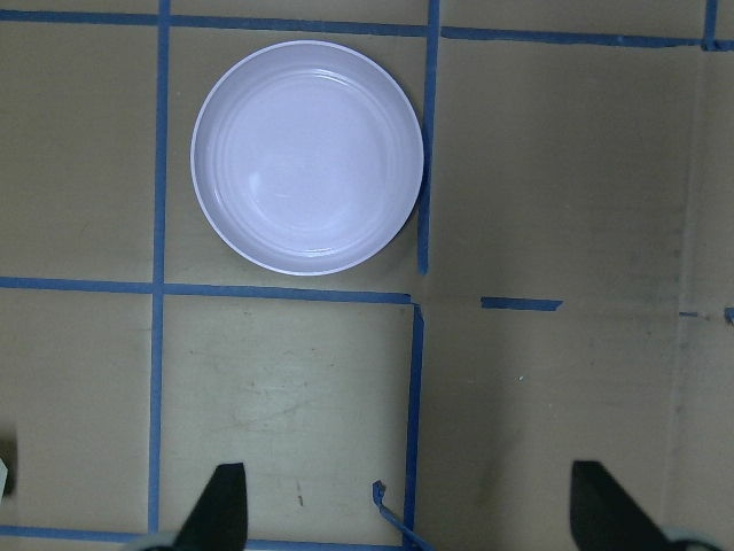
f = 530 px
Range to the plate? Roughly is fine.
Approx. 19 inches.
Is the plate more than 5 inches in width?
Yes.
